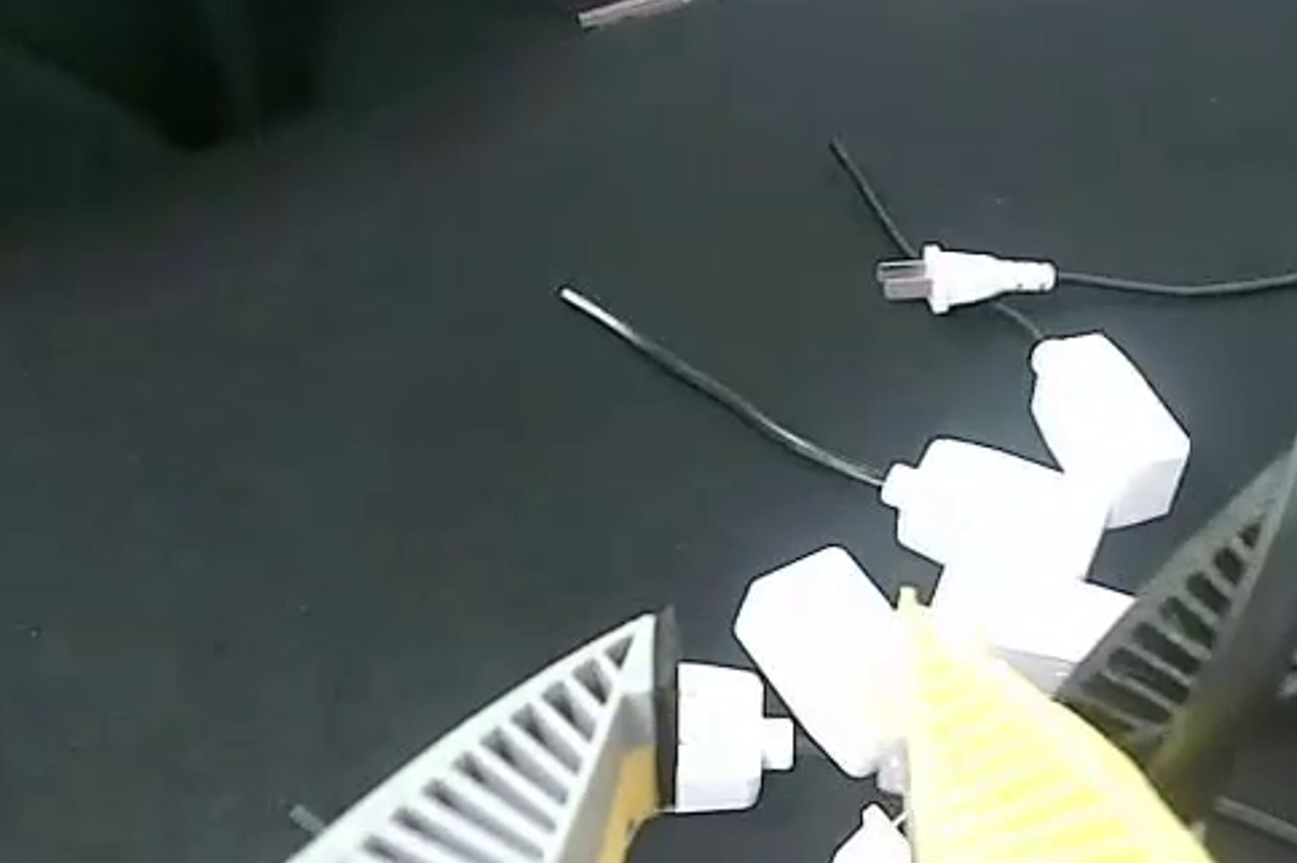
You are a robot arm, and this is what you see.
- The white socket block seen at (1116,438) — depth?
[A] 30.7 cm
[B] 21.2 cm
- A
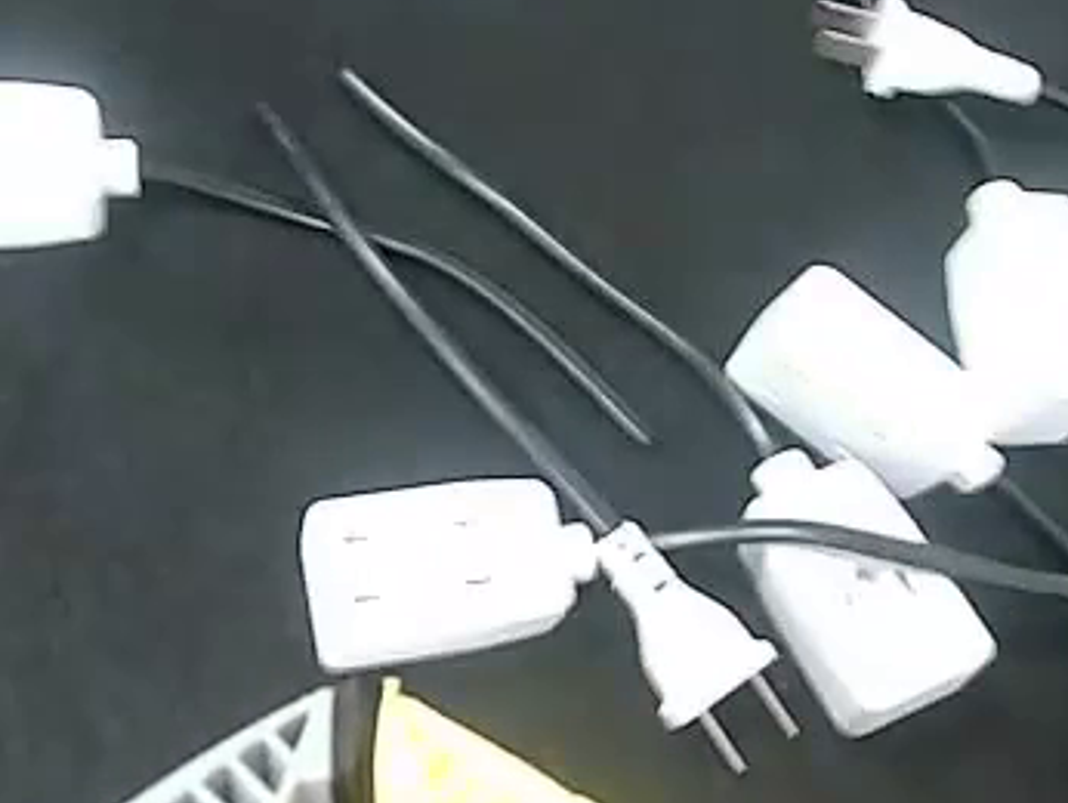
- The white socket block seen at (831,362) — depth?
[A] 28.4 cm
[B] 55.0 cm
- A
